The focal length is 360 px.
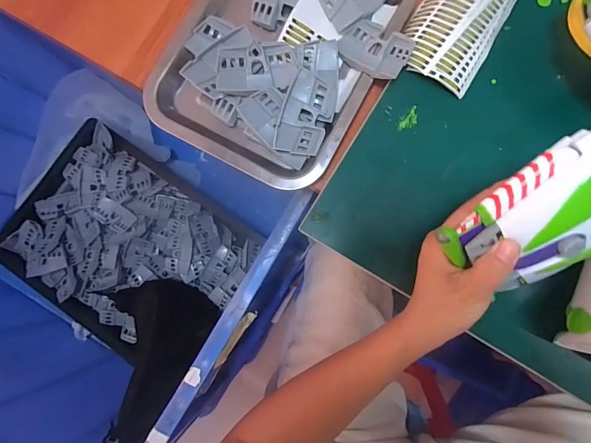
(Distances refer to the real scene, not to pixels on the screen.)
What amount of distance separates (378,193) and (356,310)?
0.165 metres

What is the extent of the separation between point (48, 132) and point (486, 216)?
79.5cm

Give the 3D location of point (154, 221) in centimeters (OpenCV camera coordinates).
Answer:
(-26.1, 0.1, 69.9)

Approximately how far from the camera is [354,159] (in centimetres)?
31.9

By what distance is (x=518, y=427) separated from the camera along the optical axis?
17.61 inches

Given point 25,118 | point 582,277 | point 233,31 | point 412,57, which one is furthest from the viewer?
point 25,118

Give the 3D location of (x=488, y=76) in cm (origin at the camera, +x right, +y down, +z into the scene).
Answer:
(17.9, -13.4, 31.5)

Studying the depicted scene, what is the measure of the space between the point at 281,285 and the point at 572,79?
55.2cm

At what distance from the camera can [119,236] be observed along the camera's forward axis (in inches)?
26.93

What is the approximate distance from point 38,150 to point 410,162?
72.8 cm

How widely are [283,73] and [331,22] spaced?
0.226 ft

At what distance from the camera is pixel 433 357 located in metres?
0.974

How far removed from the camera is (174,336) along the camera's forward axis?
59.5 cm

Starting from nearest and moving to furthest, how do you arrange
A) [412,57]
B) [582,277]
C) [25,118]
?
[582,277]
[412,57]
[25,118]

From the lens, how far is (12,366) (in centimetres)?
58.6

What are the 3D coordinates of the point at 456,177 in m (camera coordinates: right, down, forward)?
(0.145, -0.039, 0.309)

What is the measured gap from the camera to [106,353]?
28.63 inches

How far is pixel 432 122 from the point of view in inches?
12.50

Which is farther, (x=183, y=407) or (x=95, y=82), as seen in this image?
(x=95, y=82)

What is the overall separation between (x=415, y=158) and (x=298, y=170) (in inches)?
4.28

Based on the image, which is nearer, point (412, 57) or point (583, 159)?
point (583, 159)

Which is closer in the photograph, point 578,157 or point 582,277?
point 578,157

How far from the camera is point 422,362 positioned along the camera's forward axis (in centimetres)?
98.6
